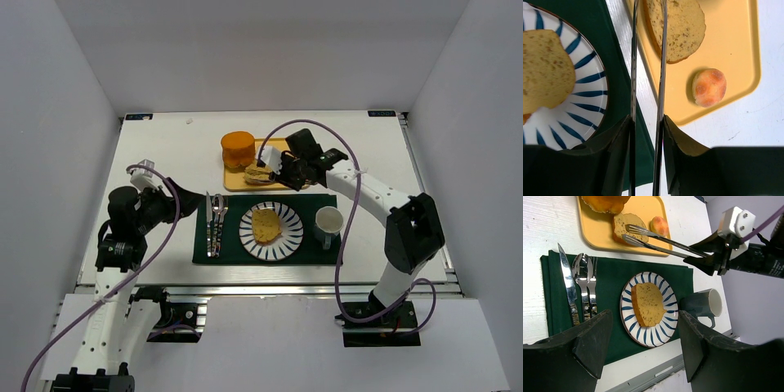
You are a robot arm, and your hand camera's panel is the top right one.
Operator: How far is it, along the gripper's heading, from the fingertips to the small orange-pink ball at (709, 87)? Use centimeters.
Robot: 10.0 centimeters.
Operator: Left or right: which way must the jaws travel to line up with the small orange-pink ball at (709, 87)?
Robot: Right.
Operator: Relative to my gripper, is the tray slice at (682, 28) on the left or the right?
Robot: Right.
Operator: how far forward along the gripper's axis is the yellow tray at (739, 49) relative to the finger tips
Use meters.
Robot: 0.185 meters.
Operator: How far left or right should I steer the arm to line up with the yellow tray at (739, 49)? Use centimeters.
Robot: Right: 16.8 centimeters.
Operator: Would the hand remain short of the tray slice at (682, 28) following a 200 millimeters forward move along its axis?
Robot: No.
